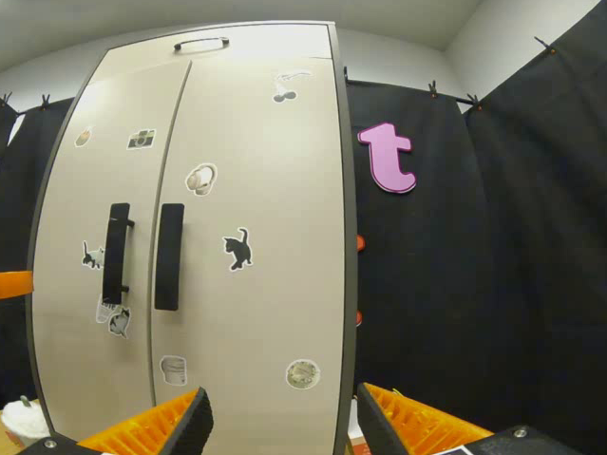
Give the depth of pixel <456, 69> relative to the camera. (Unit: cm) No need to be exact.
156
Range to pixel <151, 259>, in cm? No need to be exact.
34
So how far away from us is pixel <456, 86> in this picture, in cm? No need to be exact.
152
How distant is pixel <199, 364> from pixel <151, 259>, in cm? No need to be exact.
16
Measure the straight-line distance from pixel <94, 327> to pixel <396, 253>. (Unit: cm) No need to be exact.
77
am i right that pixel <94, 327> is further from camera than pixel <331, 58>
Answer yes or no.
no
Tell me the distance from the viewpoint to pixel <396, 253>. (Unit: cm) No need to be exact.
85
